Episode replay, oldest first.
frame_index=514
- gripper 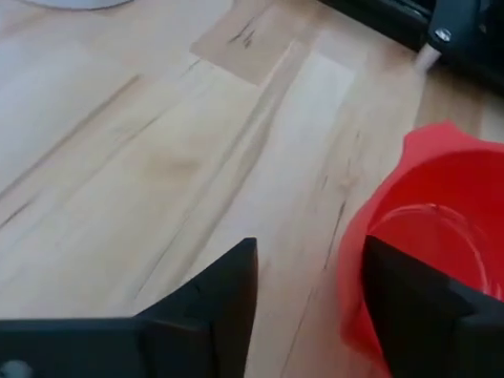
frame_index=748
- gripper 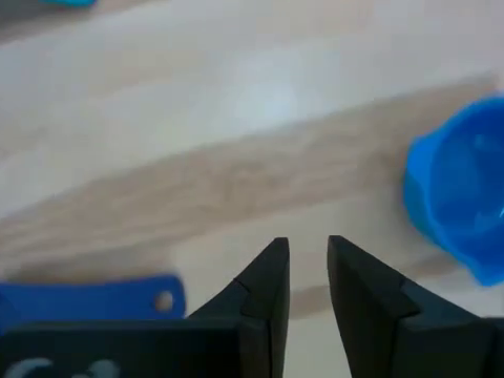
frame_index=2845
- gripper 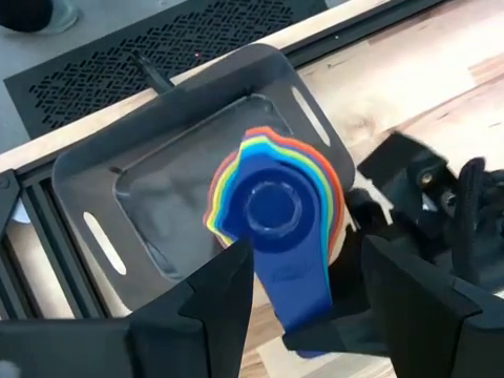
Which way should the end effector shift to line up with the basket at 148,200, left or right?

left

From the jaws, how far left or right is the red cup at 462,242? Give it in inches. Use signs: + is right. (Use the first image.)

+2.8

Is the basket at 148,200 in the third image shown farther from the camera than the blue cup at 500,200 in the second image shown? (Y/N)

Y.

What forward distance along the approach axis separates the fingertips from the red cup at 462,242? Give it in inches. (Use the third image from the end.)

1.3

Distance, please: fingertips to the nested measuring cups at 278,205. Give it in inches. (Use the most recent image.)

3.2

